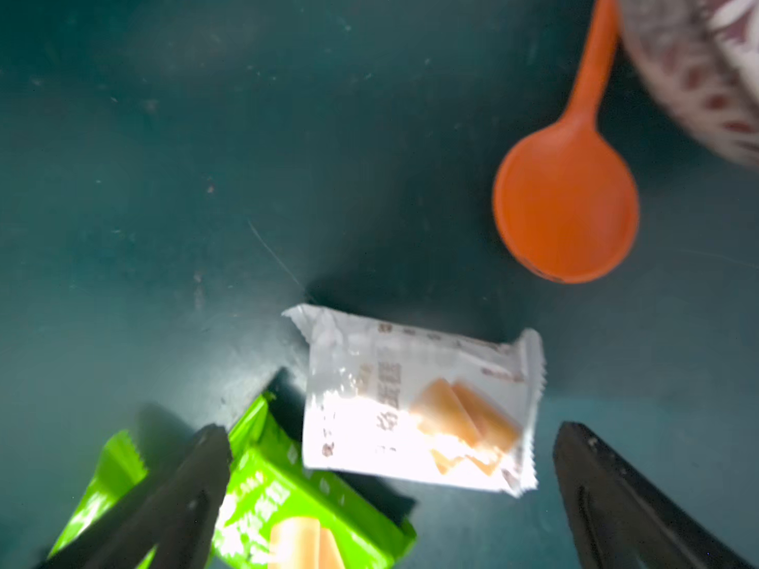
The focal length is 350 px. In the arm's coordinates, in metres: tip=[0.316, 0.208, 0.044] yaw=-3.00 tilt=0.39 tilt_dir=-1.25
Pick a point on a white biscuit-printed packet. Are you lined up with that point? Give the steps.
White biscuit-printed packet: at (421, 402)
Where the gripper would land: (388, 419)
Gap right in the image ≈ 0.011 m
Gap up in the image ≈ 0.006 m
Image right, in the arm's axes = (cos(yaw), sin(yaw)) = (cos(-3.00), sin(-3.00)) = (-0.990, -0.141)
Image up, in the arm's axes = (-sin(yaw), cos(yaw)) = (0.141, -0.990)
Move = gap right * image right + gap up * image up = 0.011 * (-0.990, -0.141) + 0.006 * (0.141, -0.990) = (-0.010, -0.007) m
New position = tip + move = (0.316, 0.208) + (-0.010, -0.007) = (0.306, 0.201) m
Distance to move = sqrt((-0.010)^2 + (-0.007)^2) = 0.012 m
Lined up (within 0.02 m)? 0.012 < 0.02, so yes
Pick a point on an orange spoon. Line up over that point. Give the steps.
Orange spoon: at (566, 210)
Where the gripper would land: (388, 419)
Gap right in the image ≈ 0.055 m
Gap up in the image ≈ 0.062 m
Image right, in the arm's axes = (cos(yaw), sin(yaw)) = (cos(-3.00), sin(-3.00)) = (-0.990, -0.141)
Image up, in the arm's axes = (-sin(yaw), cos(yaw)) = (0.141, -0.990)
Move = gap right * image right + gap up * image up = 0.055 * (-0.990, -0.141) + 0.062 * (0.141, -0.990) = (-0.046, -0.069) m
New position = tip + move = (0.316, 0.208) + (-0.046, -0.069) = (0.270, 0.139) m
Distance to move = sqrt((-0.046)^2 + (-0.069)^2) = 0.083 m
Lined up to begin with (within 0.02 m)? 0.083 >= 0.02, so no
